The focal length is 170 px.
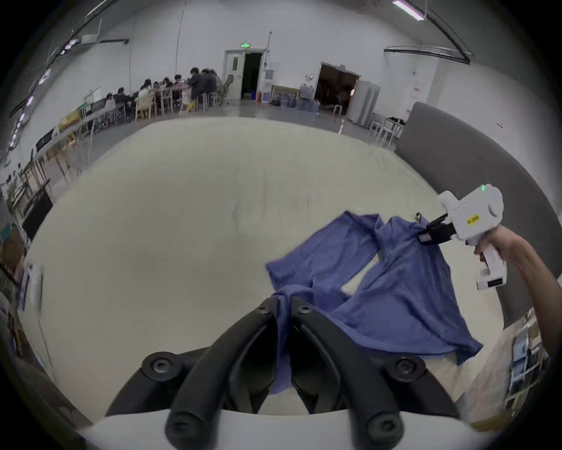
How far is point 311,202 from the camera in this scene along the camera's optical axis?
412mm

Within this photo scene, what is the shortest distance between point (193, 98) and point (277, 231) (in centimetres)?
466.1

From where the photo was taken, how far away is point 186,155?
19.98 inches

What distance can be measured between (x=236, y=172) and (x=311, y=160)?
0.297 m

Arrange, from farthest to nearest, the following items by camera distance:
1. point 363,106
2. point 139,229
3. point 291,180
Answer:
point 363,106
point 291,180
point 139,229

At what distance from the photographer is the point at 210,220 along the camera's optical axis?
323 millimetres

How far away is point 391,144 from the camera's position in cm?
419.4

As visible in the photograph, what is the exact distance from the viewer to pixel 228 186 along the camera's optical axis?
1.341ft

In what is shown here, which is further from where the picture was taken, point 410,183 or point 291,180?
point 410,183

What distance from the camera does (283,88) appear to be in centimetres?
456.9

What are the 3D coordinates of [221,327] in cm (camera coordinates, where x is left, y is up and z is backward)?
(8.4, -14.4, -19.6)

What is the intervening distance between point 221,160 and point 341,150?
1.965 ft

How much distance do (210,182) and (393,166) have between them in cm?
96.4

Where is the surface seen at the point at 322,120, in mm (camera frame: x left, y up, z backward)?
(-1248, 3162, -4291)

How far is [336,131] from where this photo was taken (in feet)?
11.587

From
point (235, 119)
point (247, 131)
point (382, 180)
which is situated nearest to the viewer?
point (382, 180)

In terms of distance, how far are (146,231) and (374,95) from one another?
23.149ft

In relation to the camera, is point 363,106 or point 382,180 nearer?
point 382,180

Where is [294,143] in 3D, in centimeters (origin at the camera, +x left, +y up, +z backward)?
(-6.0, 38.0, -70.8)

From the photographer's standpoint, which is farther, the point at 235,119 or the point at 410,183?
the point at 235,119

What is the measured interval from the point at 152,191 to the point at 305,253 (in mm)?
423

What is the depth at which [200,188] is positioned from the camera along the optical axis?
15.26 inches

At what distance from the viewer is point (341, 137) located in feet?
3.194
